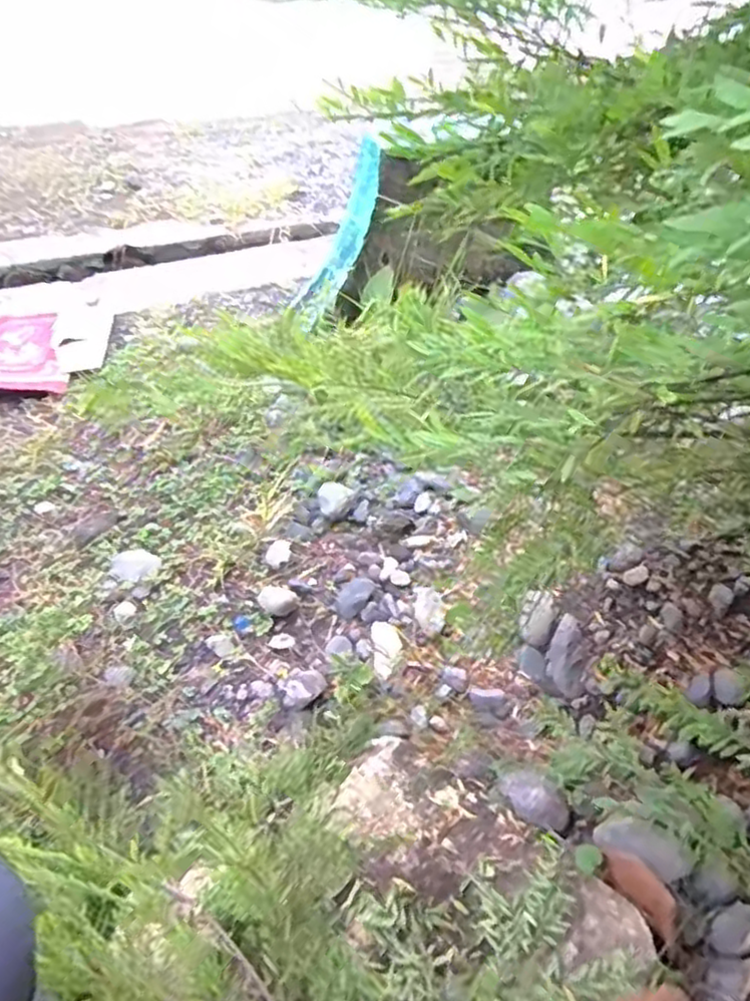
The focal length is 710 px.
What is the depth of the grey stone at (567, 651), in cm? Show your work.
Edge pixels: (567, 613), (567, 699)
Physical size ≈ 9.4 cm
Size in the image = 699 - 613 = 86 px
Depth = focal length · physical size / size in the image = 710 · 9.4 / 86 = 77.6 cm
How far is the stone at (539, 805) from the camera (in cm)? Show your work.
Edge pixels: (516, 769), (561, 834)
Physical size ≈ 7.6 cm
Size in the image = √((561 - 516)² + (834 - 769)²) = 79 px
Depth = focal length · physical size / size in the image = 710 · 7.6 / 79 = 68.3 cm
